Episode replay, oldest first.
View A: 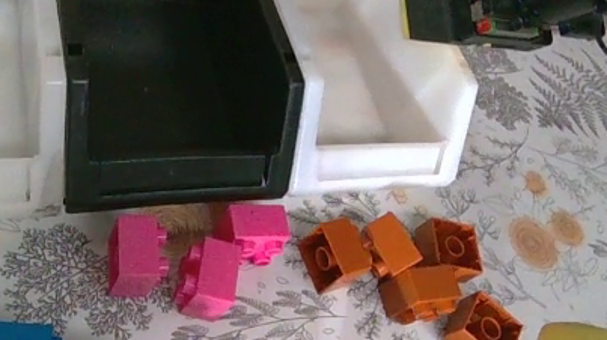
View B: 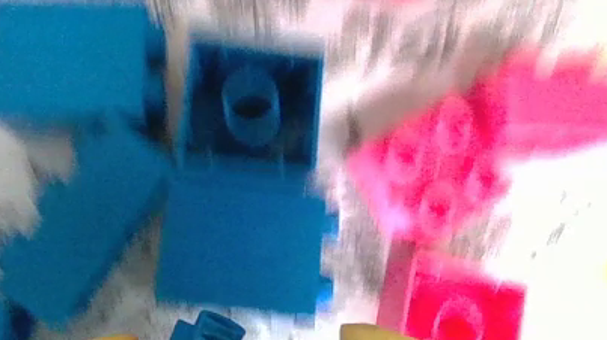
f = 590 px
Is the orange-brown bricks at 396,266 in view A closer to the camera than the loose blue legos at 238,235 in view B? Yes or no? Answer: no
